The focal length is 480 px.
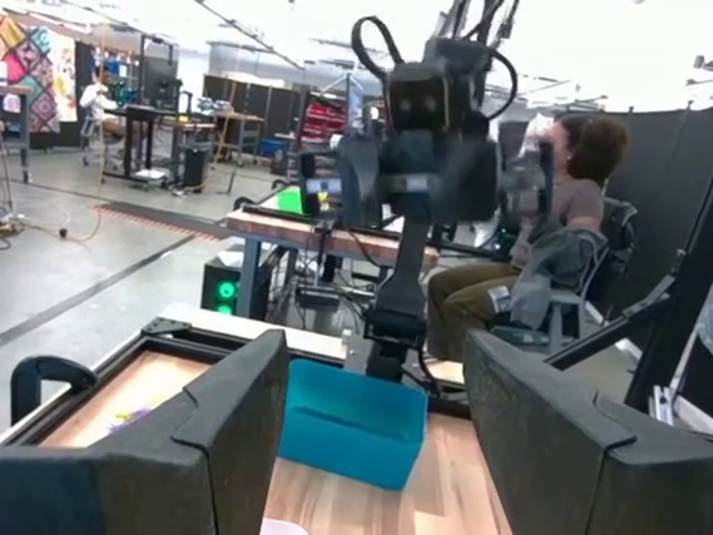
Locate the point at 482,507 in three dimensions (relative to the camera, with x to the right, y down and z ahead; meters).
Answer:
(0.139, 0.268, 0.539)

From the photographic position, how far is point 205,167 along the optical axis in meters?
5.568

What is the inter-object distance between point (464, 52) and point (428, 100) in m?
0.069

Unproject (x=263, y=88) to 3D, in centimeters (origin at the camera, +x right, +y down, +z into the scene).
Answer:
(-101.9, -194.9, 520.9)

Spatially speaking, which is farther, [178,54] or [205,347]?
[178,54]

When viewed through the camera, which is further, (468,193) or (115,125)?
(115,125)

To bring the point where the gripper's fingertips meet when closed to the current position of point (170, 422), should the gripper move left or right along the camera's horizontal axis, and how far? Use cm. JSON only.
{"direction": "left", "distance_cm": 3.1}

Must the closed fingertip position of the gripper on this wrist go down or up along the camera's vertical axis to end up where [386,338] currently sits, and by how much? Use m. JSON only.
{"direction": "down", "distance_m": 0.080}

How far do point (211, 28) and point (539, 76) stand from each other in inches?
132.22

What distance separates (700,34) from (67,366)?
4833 mm

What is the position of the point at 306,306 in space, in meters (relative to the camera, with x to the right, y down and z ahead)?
(-0.283, 0.220, 2.691)

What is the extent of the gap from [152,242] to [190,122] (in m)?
1.966

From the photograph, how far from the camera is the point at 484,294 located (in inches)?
75.11

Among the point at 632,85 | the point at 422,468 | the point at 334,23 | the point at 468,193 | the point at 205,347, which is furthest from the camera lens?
the point at 334,23

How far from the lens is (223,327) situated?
80.7cm

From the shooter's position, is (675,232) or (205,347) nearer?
(205,347)

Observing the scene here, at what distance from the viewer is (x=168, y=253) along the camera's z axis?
375.7cm

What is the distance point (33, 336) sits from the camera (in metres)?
2.270

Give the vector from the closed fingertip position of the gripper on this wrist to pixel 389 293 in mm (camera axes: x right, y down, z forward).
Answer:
(40, 16, 562)

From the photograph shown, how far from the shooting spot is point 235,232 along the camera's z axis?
67.84 inches

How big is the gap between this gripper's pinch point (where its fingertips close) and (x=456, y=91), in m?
0.276

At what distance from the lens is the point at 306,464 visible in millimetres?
547

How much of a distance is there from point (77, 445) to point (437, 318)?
1.675 meters

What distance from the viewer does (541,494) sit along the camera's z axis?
0.074 meters

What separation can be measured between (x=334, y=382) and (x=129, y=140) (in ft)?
18.459

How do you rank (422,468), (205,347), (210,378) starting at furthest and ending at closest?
1. (205,347)
2. (422,468)
3. (210,378)

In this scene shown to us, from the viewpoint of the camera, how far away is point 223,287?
7.254ft
